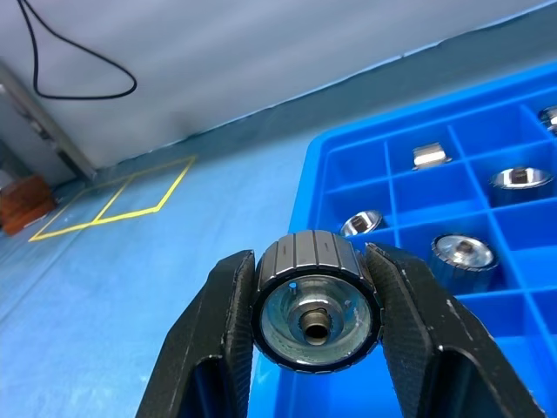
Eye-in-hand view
what is distance of point (168, 237) to the camera
Report lengths in cm. Format: JSON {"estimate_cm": 43.6}
Estimate how far from the lens the metal roller at (315, 316) is. Report lengths in cm. Format: JSON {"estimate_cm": 8.3}
What's the depth to point (408, 330)? Report lengths in cm. Format: JSON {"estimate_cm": 6.9}
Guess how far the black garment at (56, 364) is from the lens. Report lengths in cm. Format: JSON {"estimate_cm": null}
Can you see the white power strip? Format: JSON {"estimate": false}
